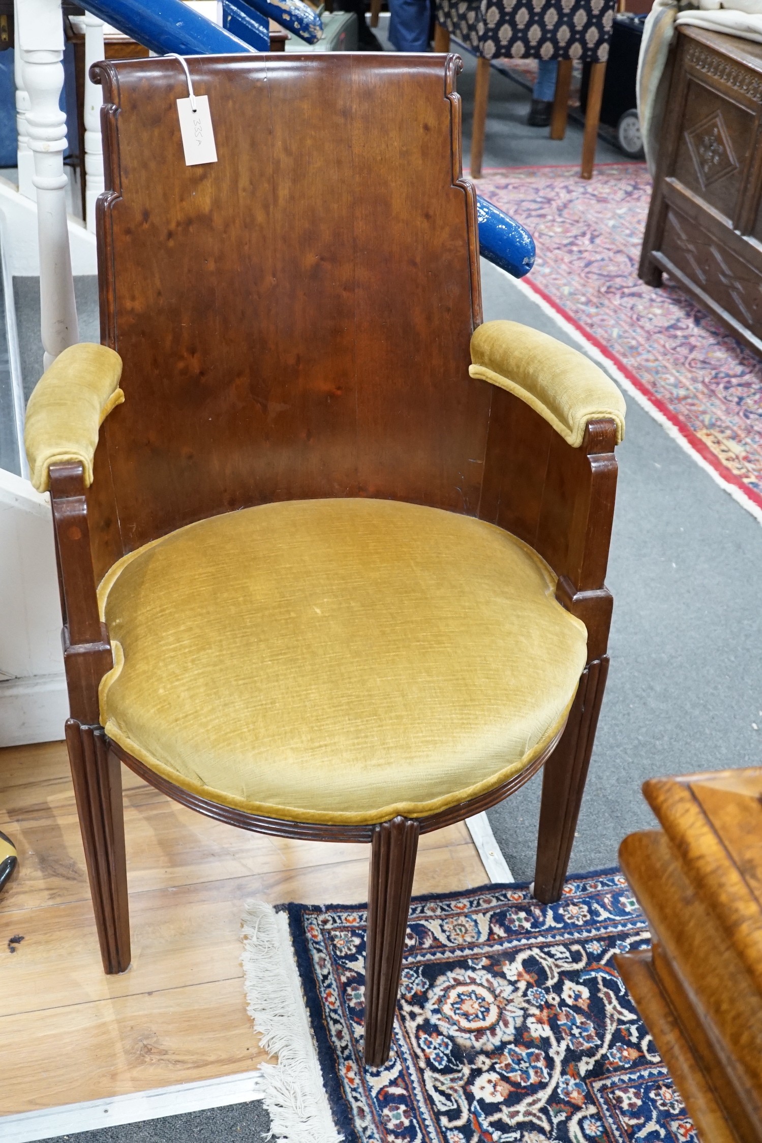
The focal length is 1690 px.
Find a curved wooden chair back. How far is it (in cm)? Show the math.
Position in the image: (287, 291)
Edges: (260, 502), (314, 58)
Span in pixels = √((314 − 260)² + (502 − 58)²) = 447 px
Real span ≈ 52.5 cm
Depth = focal length × real span / span in pixels = 1690 × 52.5 / 447 = 198.5 cm
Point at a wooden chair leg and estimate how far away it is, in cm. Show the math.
Position in the image: (103, 838)
Edges: (87, 726), (119, 970)
Span in pixels = √((119 − 87)² + (970 − 726)²) = 246 px
Real span ≈ 27.6 cm
Depth = focal length × real span / span in pixels = 1690 × 27.6 / 246 = 189.6 cm
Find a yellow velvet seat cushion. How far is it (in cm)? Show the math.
Position in the image: (338, 657)
Edges: (116, 657), (585, 657)
Span in pixels = 585 − 116 = 469 px
Real span ≈ 49.2 cm
Depth = focal length × real span / span in pixels = 1690 × 49.2 / 469 = 177.3 cm
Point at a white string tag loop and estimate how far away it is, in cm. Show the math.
Position in the image: (194, 124)
Edges: (181, 56), (202, 162)
Span in pixels = √((202 − 181)² + (162 − 56)²) = 108 px
Real span ≈ 12.2 cm
Depth = focal length × real span / span in pixels = 1690 × 12.2 / 108 = 190.9 cm
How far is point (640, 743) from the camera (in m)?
2.450
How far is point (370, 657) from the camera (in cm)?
176.5
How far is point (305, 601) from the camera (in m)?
1.837
